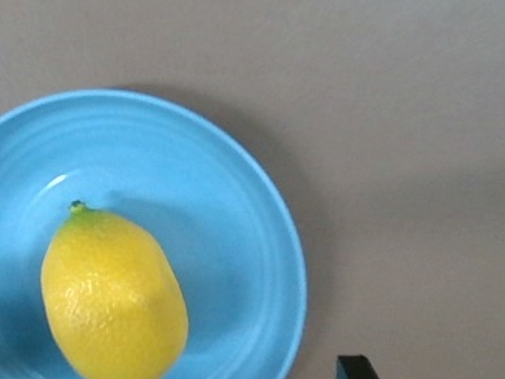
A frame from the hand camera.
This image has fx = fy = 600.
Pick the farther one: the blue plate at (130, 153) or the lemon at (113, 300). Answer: the blue plate
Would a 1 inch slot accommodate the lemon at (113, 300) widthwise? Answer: no
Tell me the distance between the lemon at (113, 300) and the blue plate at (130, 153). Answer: 0.076 meters
